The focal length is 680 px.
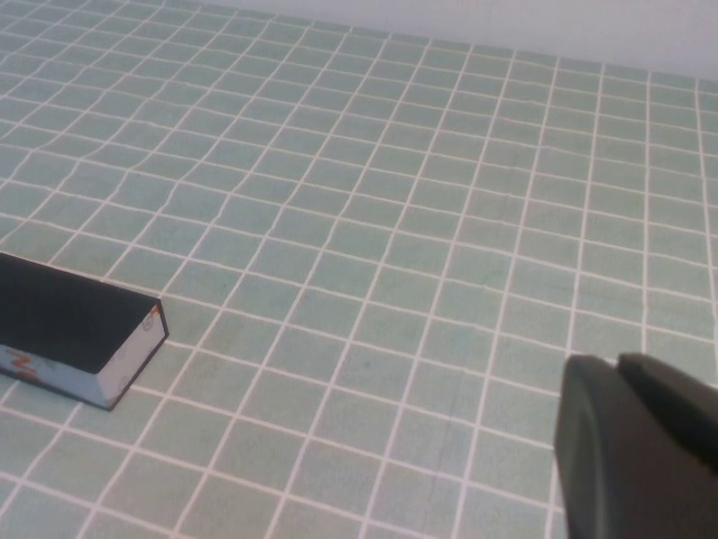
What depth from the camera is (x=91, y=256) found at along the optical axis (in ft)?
1.793

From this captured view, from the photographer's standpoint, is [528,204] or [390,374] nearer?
[390,374]

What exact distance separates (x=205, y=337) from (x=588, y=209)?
0.347 m

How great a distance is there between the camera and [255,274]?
0.534 metres

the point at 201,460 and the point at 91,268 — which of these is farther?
the point at 91,268

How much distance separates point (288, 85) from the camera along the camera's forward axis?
0.761 meters

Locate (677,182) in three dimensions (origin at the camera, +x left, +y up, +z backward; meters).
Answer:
(-0.294, 0.093, -0.630)

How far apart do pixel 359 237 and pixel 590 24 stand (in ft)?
1.377

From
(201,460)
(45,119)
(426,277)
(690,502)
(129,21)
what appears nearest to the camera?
(690,502)

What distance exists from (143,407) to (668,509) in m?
0.410

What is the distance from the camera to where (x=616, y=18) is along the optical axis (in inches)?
30.09

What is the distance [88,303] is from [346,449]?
0.632 ft

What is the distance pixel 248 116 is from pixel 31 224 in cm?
24.5

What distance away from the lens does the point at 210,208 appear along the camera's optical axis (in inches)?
23.45

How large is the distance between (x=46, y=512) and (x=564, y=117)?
0.594 m

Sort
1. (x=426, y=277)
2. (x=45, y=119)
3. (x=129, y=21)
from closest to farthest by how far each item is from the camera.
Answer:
1. (x=426, y=277)
2. (x=45, y=119)
3. (x=129, y=21)

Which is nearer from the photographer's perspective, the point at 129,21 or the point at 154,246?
the point at 154,246

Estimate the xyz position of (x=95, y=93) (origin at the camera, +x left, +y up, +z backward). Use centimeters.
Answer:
(28.1, 20.5, -74.0)

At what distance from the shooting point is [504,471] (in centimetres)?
41.0

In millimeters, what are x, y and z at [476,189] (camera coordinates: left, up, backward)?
(-109, 87, -622)

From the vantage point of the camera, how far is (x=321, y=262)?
0.546 meters

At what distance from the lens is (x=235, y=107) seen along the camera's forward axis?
28.60 inches

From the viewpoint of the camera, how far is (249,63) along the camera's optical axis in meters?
0.801
